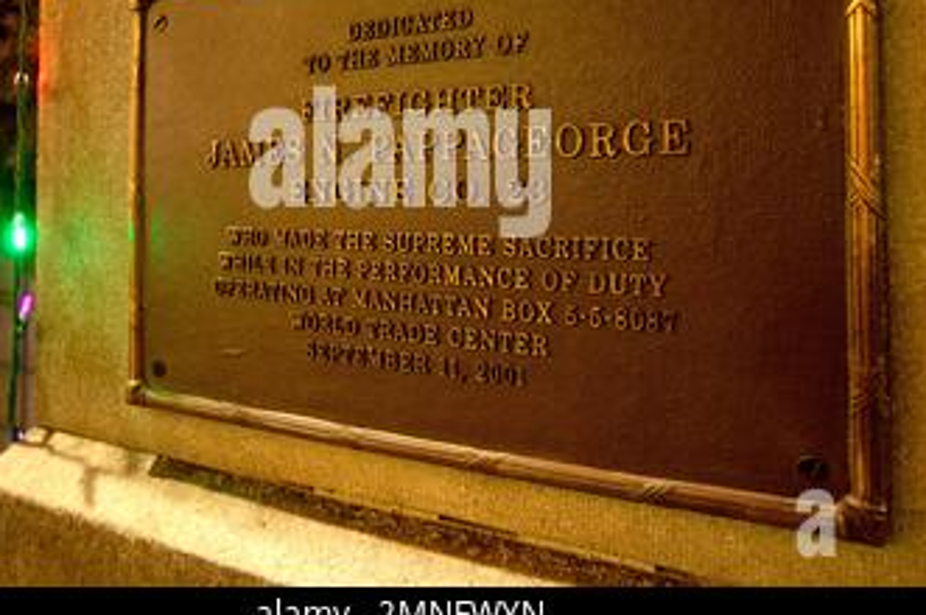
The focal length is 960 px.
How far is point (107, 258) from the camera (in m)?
0.826
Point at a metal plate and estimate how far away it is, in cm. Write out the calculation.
Pixel: (639, 227)
Edge pixels: (135, 205), (874, 188)
Size in the image = √((874 − 135)² + (205 − 188)²) = 739 px
True size ≈ 47.6 cm
Distance = focal length × true size / size in the image = 960 × 47.6 / 739 = 61.8 cm
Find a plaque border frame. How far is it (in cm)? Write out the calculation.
Pixel: (860, 199)
Edge pixels: (132, 138), (882, 233)
Size in the image = √((882 − 132)² + (233 − 138)²) = 756 px
True size ≈ 42.6 cm
Distance = focal length × true size / size in the image = 960 × 42.6 / 756 = 54.1 cm
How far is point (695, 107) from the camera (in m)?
0.589
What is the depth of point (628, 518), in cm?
61.2
